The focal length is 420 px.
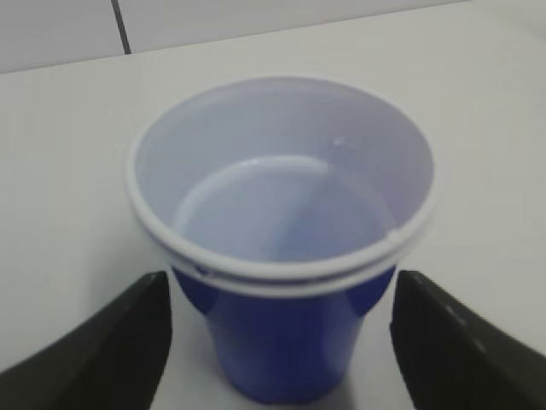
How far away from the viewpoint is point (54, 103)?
11.18 inches

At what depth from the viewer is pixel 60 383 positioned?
0.223 feet

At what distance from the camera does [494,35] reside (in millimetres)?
358

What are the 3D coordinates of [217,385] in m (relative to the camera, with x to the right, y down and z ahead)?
(-0.019, 0.066, 0.143)

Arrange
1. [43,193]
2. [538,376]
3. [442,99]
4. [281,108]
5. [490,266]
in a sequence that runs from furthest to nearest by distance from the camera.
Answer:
[442,99] > [43,193] > [490,266] > [281,108] > [538,376]

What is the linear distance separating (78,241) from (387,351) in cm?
14.1

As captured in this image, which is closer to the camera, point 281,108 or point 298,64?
point 281,108

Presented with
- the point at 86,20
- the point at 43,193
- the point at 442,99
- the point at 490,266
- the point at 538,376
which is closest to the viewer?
the point at 538,376

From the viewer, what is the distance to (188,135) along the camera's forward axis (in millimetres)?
119

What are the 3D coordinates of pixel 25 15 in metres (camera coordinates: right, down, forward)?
(-0.176, -0.125, 0.301)

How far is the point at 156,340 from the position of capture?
0.354 feet

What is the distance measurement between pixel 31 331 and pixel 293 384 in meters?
0.103

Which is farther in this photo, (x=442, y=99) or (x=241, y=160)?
(x=442, y=99)

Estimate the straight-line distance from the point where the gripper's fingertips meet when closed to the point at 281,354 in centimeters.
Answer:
1.7

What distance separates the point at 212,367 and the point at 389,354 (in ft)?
0.205

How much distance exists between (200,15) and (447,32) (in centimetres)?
21.1

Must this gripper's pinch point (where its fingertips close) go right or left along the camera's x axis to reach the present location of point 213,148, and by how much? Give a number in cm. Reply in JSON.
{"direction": "left", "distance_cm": 2.0}

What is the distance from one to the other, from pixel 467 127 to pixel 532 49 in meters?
0.142

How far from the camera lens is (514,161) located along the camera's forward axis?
0.230 metres

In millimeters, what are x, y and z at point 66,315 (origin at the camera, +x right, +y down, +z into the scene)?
(-80, 48, 164)

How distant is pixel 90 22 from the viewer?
1.046ft

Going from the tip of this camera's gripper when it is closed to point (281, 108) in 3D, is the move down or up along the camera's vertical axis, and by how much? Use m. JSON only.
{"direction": "up", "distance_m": 0.057}

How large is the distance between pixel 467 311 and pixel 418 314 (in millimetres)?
11

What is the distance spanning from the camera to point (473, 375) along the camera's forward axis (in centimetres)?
7.5

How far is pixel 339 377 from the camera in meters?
0.139

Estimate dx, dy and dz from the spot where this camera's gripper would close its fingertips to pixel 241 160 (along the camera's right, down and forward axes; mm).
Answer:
(-12, -42, 13)
